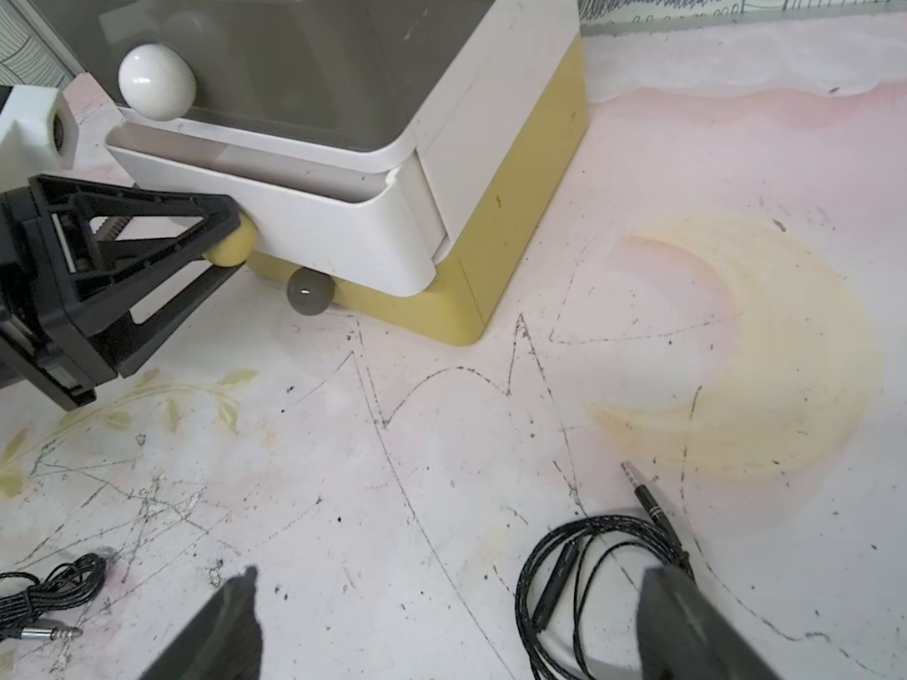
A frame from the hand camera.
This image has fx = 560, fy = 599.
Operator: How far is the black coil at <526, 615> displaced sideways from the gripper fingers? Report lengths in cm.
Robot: 3.3 cm to the right
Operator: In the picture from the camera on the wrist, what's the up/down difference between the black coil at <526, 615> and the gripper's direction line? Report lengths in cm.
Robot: 14.0 cm down
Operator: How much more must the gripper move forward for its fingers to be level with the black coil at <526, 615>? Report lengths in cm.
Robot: Approx. 9.3 cm
